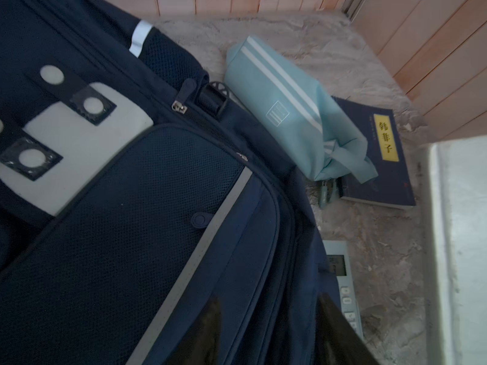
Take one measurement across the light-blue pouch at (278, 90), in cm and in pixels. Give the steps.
Real size ≈ 22.9 cm
Edge pixels: (238, 44), (350, 172)
Size in pixels = √((350 − 238)² + (172 − 44)²) = 170 px
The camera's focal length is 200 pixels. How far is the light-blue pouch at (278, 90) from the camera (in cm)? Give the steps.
Depth = focal length × real size ÷ size in pixels = 200 × 22.9 ÷ 170 = 26.9 cm
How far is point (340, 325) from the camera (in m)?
0.072
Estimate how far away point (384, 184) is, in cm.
32.7
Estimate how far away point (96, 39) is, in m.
0.191
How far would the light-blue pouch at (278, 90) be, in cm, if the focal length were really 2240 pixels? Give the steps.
Depth = focal length × real size ÷ size in pixels = 2240 × 22.9 ÷ 170 = 301.7 cm
